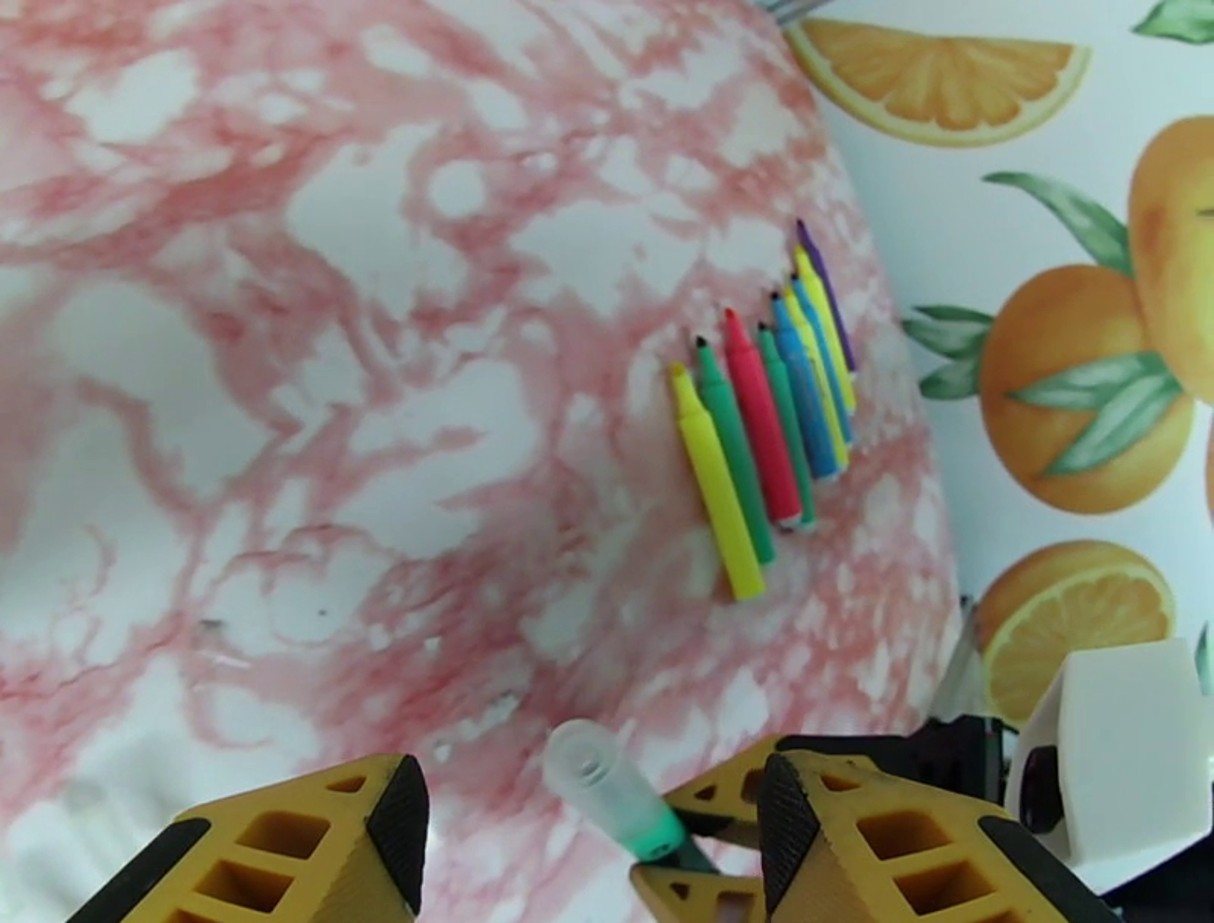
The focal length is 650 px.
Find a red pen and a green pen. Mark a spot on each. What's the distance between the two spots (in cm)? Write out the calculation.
Red pen: at (744, 360), depth ~ 33.5 cm
Green pen: at (718, 398), depth ~ 31.1 cm
Gap in the image plane ~ 3.0 cm
Depth gap = 33.5 - 31.1 = 2.4 cm
Distance = sqrt(gap in the image plane**2 + depth gap**2) = sqrt(3.0**2 + 2.4**2) = 3.8 cm
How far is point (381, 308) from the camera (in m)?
0.20
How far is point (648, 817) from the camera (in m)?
0.12
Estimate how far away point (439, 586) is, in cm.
20.7
